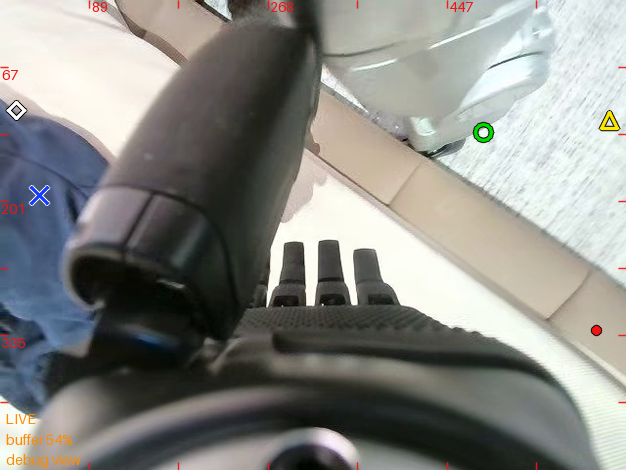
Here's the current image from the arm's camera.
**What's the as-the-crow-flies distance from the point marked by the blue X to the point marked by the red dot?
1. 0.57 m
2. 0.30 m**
1

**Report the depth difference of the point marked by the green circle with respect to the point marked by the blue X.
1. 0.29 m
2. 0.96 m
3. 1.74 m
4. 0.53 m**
1

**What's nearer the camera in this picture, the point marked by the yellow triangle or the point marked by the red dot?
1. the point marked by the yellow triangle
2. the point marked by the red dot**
2

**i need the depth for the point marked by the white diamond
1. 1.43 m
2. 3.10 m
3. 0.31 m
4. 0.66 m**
3

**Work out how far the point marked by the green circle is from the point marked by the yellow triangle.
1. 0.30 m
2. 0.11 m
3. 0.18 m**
3

